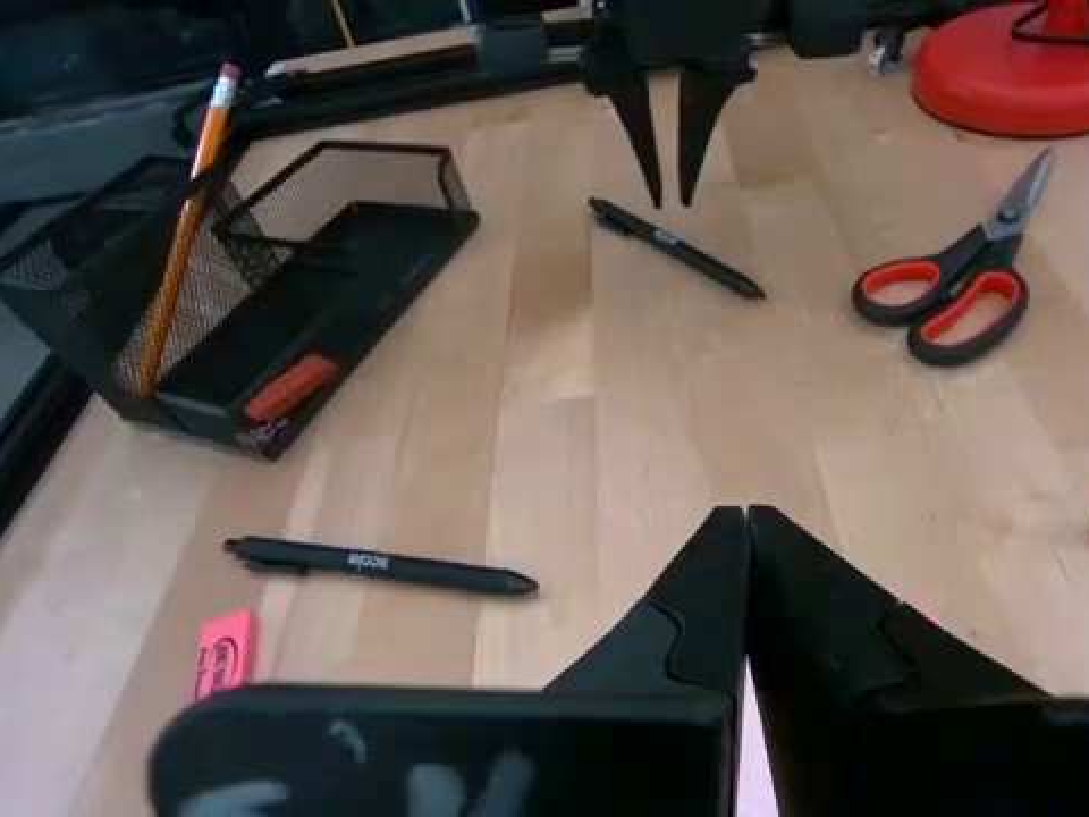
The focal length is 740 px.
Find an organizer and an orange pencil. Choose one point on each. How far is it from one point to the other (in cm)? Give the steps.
Organizer: at (318, 253), depth ≈ 40.1 cm
Orange pencil: at (212, 132), depth ≈ 35.0 cm
Gap across the image ≈ 5.5 cm
Depth gap = 40.1 - 35.0 = 5.1 cm
Total distance = √(gap across the image² + depth gap²) = √(5.5² + 5.1²) = 7.5 cm
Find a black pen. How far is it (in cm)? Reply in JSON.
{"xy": [268, 554], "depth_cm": 30.7}
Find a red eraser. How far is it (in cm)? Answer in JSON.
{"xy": [228, 636], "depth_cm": 28.4}
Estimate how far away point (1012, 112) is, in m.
0.440
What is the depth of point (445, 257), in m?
0.447
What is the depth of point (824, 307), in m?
0.371
